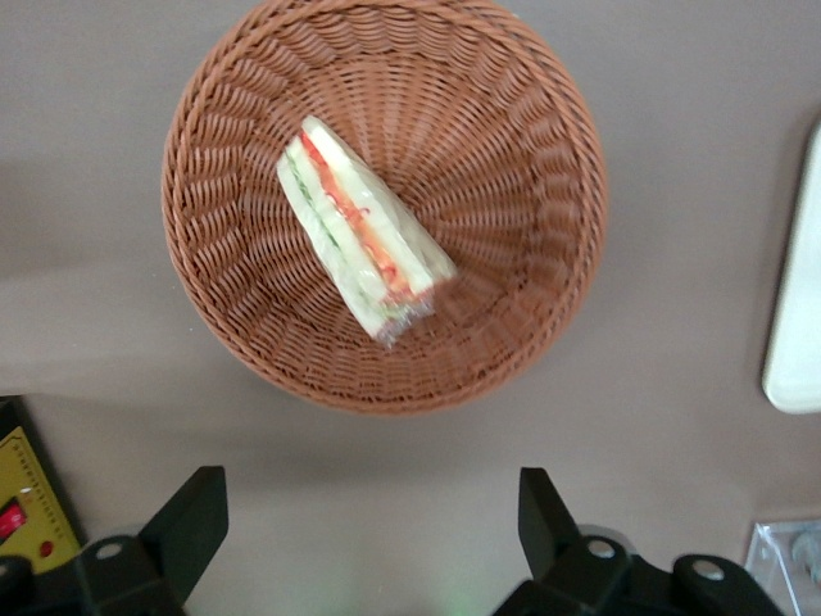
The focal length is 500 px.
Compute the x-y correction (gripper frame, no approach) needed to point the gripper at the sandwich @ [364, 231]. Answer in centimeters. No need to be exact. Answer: Shift 2 cm to the left and 8 cm up.
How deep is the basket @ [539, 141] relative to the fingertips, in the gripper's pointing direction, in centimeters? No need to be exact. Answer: Estimated 19 cm.
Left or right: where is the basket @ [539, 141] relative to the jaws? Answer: The answer is right.
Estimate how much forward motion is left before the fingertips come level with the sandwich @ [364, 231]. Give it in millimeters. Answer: 136 mm along the approach axis.
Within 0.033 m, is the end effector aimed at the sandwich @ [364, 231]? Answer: No
